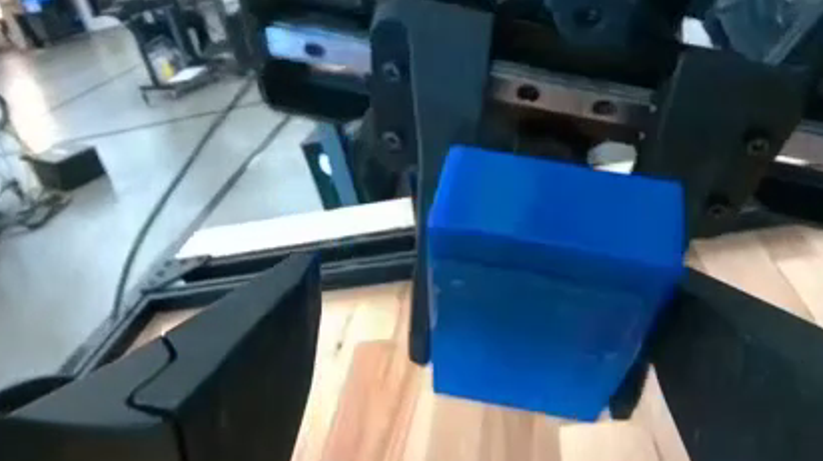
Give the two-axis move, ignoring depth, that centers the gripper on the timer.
0.9 cm to the right, then 1.2 cm up

